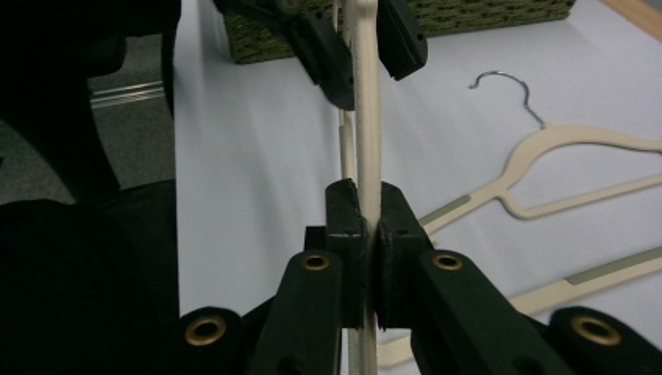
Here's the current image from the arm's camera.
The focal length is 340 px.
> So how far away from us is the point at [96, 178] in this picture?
Roughly 46.4cm.
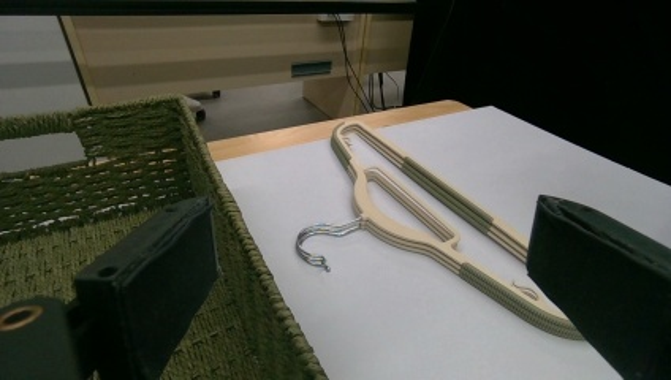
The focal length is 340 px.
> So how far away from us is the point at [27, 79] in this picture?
Roughly 107.1cm.
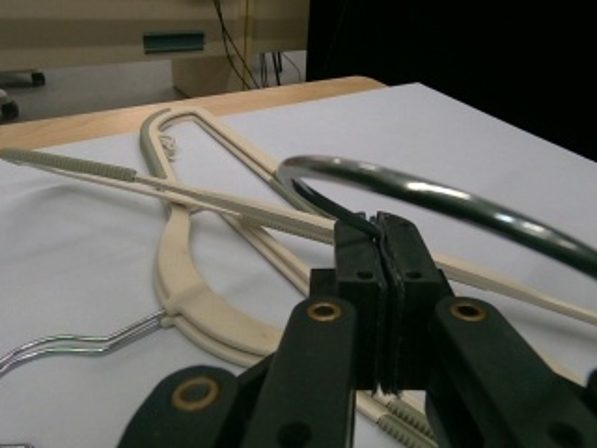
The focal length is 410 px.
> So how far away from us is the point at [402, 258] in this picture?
Roughly 8.7cm.
